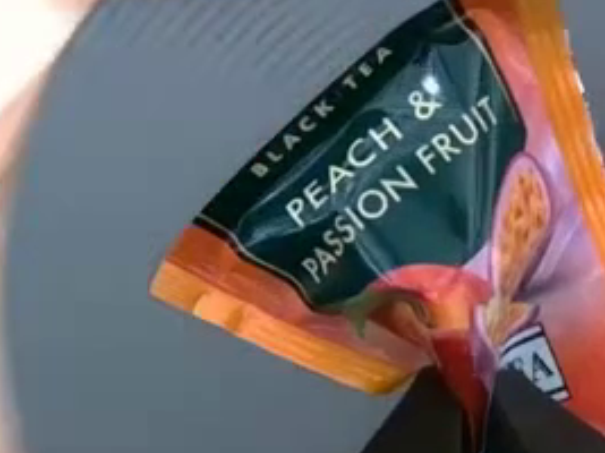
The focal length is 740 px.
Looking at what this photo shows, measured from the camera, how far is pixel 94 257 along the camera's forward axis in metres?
0.240

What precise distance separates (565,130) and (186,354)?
166 mm

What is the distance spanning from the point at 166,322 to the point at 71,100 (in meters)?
0.078

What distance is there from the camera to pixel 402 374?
0.097 m

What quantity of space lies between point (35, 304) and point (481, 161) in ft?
0.586

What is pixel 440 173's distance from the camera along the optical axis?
92mm

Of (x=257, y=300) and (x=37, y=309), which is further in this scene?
(x=37, y=309)

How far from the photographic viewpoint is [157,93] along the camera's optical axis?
25.4 cm

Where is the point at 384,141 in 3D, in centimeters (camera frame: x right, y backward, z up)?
(1.1, -9.3, 1.1)

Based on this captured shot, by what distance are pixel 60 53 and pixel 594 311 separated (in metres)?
0.206

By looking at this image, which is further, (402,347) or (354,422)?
(354,422)

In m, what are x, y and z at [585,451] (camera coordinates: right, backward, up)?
(0.029, -0.072, -0.023)

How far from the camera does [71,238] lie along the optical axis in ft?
0.789

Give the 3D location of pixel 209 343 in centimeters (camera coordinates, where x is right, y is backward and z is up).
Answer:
(-2.9, -23.8, -3.7)

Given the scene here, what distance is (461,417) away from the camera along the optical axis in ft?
0.279

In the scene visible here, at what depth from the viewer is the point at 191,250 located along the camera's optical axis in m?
0.099

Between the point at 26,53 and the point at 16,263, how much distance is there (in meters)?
0.068

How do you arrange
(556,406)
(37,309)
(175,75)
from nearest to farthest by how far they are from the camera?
1. (556,406)
2. (37,309)
3. (175,75)

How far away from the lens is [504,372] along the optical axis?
3.93 inches

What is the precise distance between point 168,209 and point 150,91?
40mm

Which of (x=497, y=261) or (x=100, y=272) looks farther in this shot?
(x=100, y=272)

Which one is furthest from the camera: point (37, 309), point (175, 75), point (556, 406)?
point (175, 75)

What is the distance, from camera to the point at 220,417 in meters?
0.233
